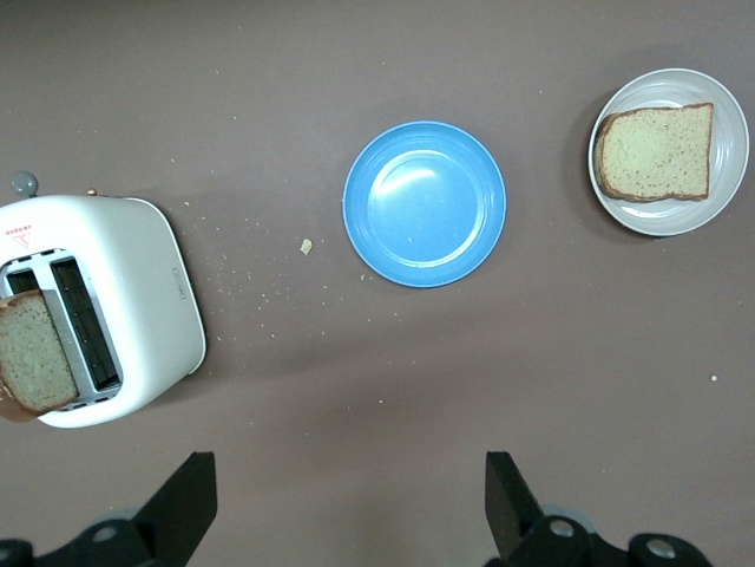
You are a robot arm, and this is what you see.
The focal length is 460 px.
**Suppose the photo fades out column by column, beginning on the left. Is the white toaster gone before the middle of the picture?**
yes

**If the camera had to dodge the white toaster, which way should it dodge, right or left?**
right

